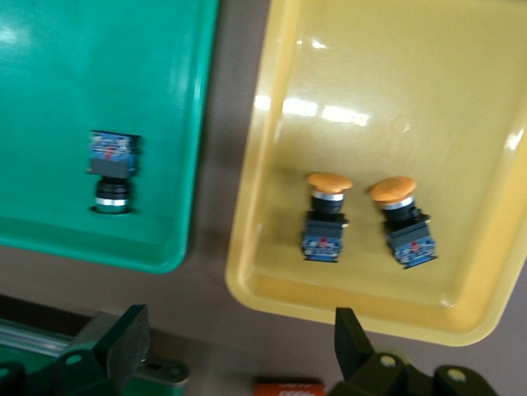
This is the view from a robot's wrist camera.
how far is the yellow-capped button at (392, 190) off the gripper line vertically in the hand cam 5.4 centimeters up.
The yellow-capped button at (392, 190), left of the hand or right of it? Right.
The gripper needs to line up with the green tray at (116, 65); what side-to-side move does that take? 12.4 centimeters to the left.
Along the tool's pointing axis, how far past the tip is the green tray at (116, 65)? Around 14.6 centimeters.
